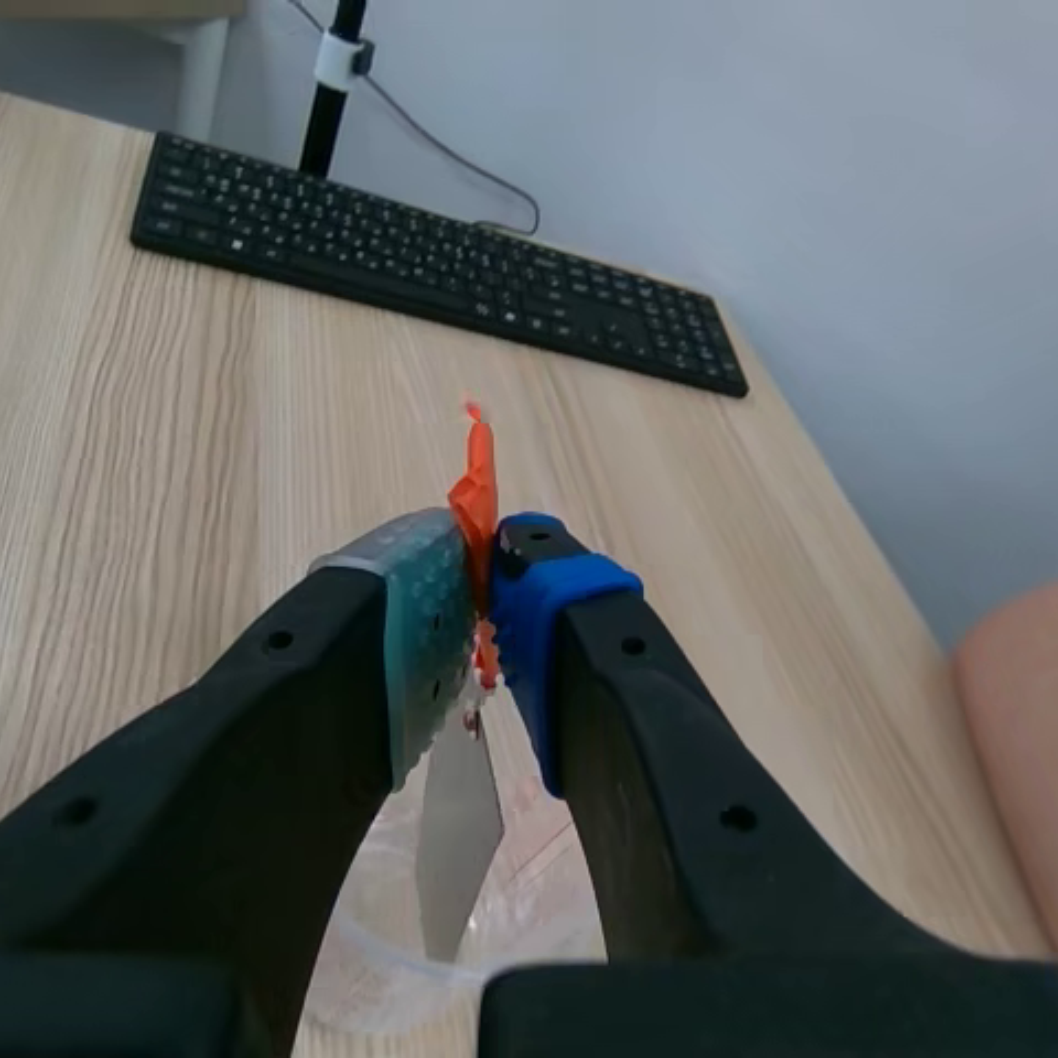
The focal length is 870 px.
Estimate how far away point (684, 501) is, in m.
0.515
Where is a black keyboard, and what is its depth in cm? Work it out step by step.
Pixel: (437, 263)
Edge pixels: (143, 188), (727, 340)
Size in pixels = √((727 - 143)² + (340 - 188)²) = 603 px
True size ≈ 40.8 cm
Depth = focal length · true size / size in pixels = 870 · 40.8 / 603 = 58.9 cm
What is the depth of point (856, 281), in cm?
69.5
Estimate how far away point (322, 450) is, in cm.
42.1
